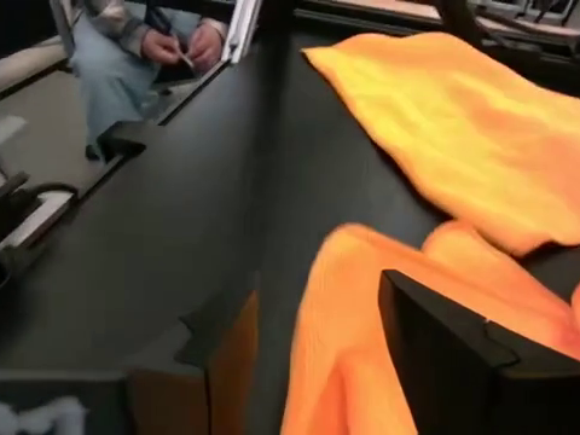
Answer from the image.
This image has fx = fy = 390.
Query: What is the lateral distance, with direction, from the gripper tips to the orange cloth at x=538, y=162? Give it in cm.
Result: 17.0 cm right.
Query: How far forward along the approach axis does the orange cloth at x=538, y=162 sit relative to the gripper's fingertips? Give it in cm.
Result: 17.5 cm.
